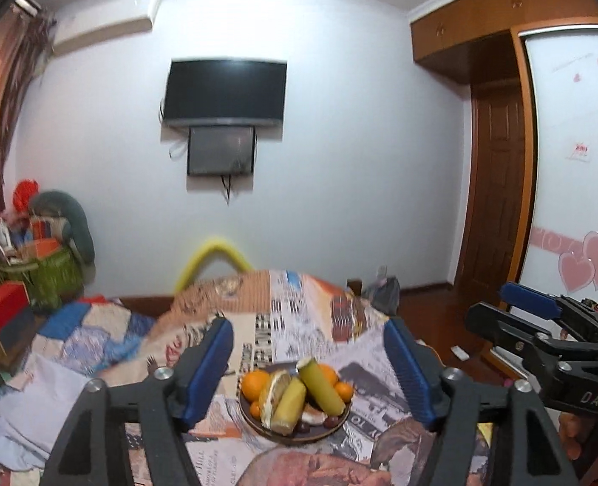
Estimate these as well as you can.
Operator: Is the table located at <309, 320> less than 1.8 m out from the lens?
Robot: yes
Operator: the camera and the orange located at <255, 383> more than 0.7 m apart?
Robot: no
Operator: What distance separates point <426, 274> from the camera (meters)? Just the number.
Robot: 2.21
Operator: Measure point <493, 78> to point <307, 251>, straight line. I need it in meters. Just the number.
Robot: 2.19
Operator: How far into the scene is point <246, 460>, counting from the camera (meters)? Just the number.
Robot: 0.27
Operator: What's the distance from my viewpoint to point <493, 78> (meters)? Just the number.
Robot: 1.42
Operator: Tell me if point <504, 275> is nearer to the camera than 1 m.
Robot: no
